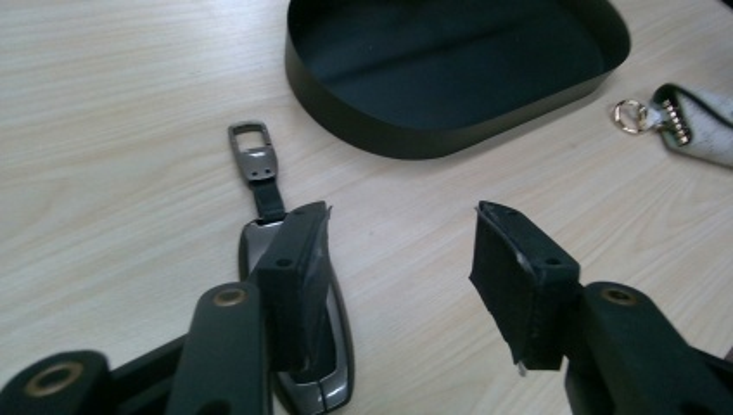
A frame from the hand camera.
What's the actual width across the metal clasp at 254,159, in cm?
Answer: The metal clasp at 254,159: about 1.9 centimeters.
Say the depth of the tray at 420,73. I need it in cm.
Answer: Depth: 26.8 centimeters.
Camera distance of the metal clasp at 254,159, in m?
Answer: Approximately 0.197 meters.
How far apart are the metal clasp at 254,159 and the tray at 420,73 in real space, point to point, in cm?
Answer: approx 14.0 centimeters
